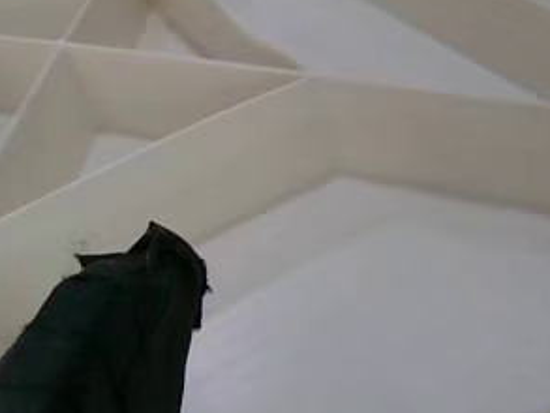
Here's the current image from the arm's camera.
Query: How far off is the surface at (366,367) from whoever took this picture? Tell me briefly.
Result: The depth of the surface at (366,367) is 6.4 inches.
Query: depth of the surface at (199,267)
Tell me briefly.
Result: The depth of the surface at (199,267) is 4.1 inches.
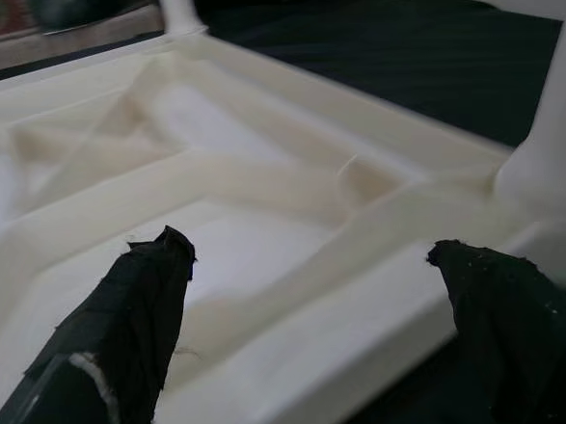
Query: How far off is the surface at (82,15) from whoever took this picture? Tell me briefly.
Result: The depth of the surface at (82,15) is 32.7 inches.
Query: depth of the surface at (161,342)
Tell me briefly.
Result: The depth of the surface at (161,342) is 3.1 inches.
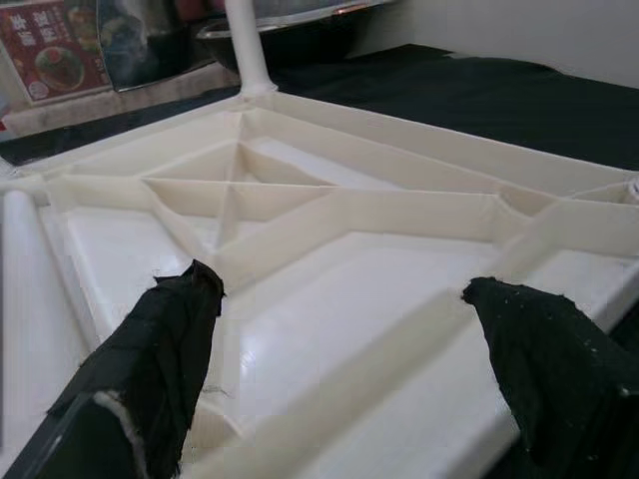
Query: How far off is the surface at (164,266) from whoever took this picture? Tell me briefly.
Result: The depth of the surface at (164,266) is 9.9 inches.
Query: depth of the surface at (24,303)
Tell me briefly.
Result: The depth of the surface at (24,303) is 8.3 inches.
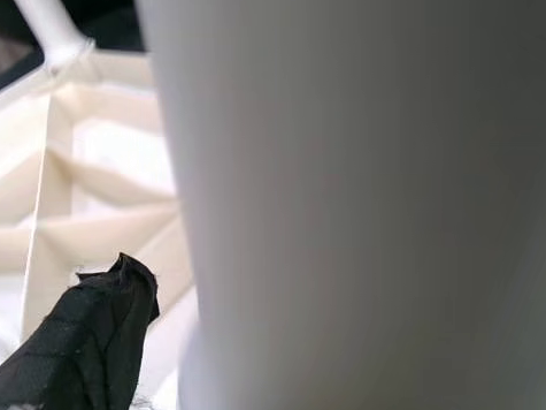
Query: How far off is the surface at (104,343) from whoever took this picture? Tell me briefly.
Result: The depth of the surface at (104,343) is 2.9 inches.
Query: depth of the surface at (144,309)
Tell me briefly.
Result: The depth of the surface at (144,309) is 3.6 inches.
